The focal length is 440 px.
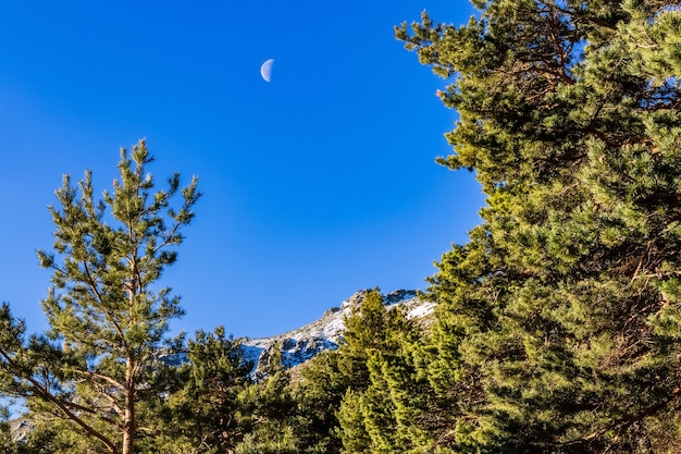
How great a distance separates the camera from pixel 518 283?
11.8m

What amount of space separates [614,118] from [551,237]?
141 inches

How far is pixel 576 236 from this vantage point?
691 centimetres

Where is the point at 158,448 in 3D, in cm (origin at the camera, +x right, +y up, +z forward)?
(-472, -572, 1137)

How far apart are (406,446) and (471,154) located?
1428 centimetres

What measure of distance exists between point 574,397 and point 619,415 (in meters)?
0.92

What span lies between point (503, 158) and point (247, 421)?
997 centimetres

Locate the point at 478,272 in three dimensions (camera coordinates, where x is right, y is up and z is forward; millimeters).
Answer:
(3995, -1326, 12734)

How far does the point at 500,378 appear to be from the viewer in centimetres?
994

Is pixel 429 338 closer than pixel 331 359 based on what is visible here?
Yes

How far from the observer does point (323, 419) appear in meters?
30.1

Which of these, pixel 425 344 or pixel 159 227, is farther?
pixel 425 344

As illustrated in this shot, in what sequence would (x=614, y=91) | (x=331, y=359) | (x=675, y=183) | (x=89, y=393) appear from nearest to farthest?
(x=675, y=183)
(x=614, y=91)
(x=89, y=393)
(x=331, y=359)

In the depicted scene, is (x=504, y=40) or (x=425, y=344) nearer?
(x=504, y=40)

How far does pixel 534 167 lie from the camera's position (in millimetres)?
10016

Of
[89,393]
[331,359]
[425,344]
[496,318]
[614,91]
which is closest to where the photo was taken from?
[614,91]

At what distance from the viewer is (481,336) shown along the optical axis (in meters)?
11.0

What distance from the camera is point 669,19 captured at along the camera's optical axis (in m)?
5.76

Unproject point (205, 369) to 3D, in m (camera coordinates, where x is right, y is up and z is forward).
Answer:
(-4.23, -4.45, 13.69)

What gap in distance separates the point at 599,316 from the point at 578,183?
2.67 m

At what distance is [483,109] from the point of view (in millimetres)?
10297

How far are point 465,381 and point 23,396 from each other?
13904 mm

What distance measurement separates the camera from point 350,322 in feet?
103
